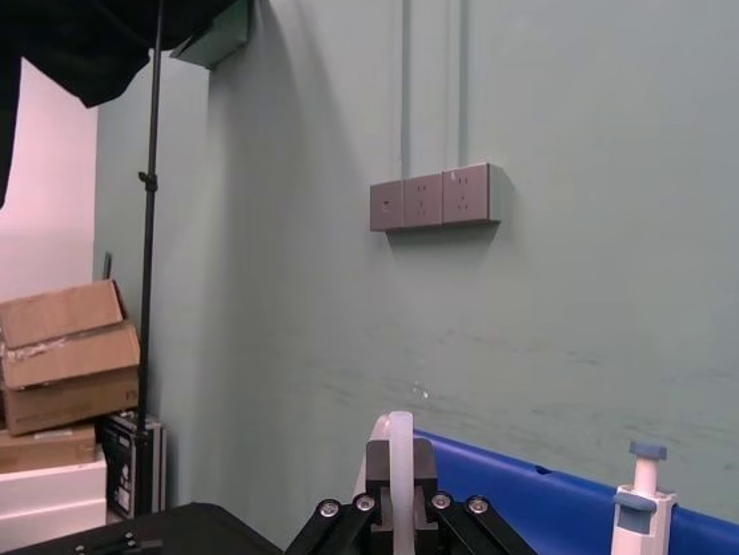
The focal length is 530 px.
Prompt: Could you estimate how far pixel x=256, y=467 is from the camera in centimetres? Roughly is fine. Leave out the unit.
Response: 133

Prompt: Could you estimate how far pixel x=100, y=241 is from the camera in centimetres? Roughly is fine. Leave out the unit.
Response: 244

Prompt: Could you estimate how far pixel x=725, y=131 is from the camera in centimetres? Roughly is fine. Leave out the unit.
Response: 59

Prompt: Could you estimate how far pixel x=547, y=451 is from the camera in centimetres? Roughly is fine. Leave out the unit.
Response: 74

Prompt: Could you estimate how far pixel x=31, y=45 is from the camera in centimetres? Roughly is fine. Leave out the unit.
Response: 107

